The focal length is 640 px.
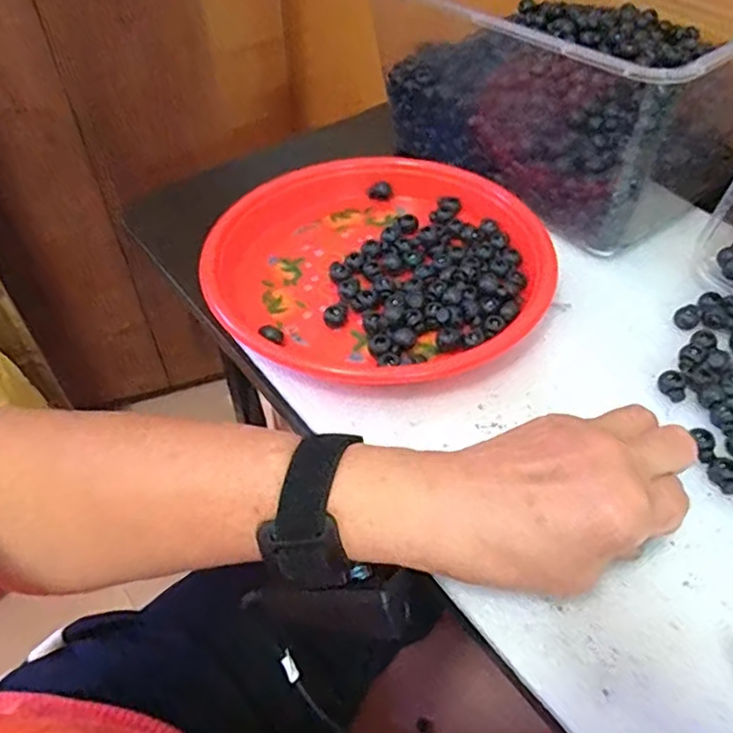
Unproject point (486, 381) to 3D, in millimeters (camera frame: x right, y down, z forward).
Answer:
(75, 10, 403)

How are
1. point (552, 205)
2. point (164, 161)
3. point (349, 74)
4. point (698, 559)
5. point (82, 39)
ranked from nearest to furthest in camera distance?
point (698, 559) → point (552, 205) → point (82, 39) → point (164, 161) → point (349, 74)

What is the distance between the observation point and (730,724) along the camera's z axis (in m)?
0.271

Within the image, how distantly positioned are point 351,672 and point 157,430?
1.036ft

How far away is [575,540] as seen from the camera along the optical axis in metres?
0.256

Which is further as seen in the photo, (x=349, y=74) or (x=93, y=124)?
(x=349, y=74)

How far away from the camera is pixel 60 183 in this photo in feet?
3.476

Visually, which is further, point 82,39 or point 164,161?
point 164,161

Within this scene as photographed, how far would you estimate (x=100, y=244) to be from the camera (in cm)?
114.0

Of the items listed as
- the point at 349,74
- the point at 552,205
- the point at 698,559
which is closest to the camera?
the point at 698,559

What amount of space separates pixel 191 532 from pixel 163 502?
0.018 m

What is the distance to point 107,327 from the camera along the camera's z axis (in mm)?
1207

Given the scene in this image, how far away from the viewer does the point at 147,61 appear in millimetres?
977

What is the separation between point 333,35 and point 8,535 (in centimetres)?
118.8

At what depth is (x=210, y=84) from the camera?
1072mm

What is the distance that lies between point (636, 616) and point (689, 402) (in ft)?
0.469

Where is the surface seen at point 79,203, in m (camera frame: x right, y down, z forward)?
(-0.490, -0.278, 1.091)

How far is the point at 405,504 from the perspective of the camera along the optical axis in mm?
269

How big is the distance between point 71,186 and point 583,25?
853 mm

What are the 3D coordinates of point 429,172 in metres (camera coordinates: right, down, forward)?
(0.050, -0.155, 0.512)

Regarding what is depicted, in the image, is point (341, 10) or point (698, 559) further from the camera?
point (341, 10)

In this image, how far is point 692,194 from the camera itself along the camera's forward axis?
516 millimetres

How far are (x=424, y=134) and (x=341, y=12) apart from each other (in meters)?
0.745
